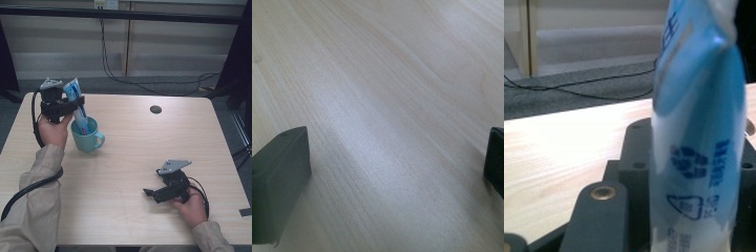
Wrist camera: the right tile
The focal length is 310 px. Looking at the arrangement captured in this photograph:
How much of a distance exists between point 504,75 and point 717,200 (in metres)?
1.588

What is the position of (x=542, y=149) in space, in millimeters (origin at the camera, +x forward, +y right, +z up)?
(346, -95, -26)

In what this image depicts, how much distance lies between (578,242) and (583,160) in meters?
0.288

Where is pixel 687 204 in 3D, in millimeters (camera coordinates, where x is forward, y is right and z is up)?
(63, 12, -16)

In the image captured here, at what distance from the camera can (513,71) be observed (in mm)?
1551

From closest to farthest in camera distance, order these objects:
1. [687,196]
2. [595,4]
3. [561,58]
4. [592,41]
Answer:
[687,196] → [595,4] → [561,58] → [592,41]

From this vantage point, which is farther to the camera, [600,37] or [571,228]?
[600,37]

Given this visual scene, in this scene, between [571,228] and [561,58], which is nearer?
[571,228]

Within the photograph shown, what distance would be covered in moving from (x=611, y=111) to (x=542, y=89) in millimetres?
1146

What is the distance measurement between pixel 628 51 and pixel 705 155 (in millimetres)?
1918

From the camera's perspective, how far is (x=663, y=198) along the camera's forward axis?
0.215ft

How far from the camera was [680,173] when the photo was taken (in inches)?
2.38

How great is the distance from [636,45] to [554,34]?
51.1 cm

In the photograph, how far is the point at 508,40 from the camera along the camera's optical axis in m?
1.611

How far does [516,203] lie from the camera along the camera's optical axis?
0.956 ft

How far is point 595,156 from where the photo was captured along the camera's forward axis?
350mm

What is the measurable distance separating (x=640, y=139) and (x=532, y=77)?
154.3 cm

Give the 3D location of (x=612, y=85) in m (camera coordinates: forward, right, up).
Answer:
(1.634, -0.090, 0.213)

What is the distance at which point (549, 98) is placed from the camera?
145.0 cm

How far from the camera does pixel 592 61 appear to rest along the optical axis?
5.776 ft

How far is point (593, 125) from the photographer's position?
389 millimetres

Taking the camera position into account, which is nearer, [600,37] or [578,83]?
[578,83]

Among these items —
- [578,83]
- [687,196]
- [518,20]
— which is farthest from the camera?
[578,83]
